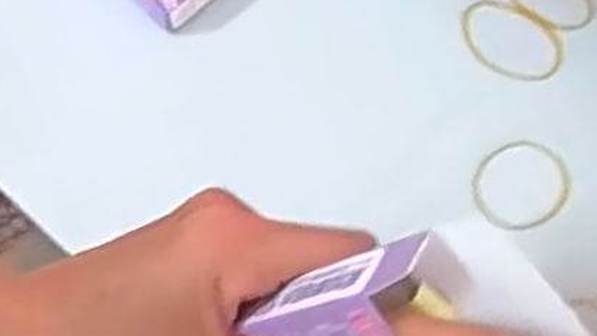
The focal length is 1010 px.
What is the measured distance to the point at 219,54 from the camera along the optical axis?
19.36 inches

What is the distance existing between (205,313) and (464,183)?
0.213 m

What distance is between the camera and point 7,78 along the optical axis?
507 mm

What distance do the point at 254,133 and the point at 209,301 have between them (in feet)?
0.700

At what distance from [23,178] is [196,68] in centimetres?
10.5

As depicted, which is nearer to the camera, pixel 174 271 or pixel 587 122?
pixel 174 271

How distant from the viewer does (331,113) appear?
1.610 ft

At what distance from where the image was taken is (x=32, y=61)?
0.506 metres

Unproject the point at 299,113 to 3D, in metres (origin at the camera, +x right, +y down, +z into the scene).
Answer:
(0.000, -0.026, 0.493)

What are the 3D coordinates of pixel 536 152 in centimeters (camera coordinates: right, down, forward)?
(11.2, -0.7, 47.1)

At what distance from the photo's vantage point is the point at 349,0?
1.600 feet

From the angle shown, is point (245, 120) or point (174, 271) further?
point (245, 120)

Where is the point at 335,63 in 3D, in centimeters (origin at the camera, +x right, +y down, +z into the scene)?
(1.8, -5.1, 48.9)

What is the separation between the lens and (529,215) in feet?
1.521

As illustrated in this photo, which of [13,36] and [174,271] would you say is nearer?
[174,271]

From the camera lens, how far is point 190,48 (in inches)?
19.40

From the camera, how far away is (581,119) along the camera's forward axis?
47.3 cm

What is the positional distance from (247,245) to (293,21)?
0.724ft

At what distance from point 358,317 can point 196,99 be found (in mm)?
257

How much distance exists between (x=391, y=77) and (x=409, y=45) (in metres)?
0.017

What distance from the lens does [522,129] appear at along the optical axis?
0.474m
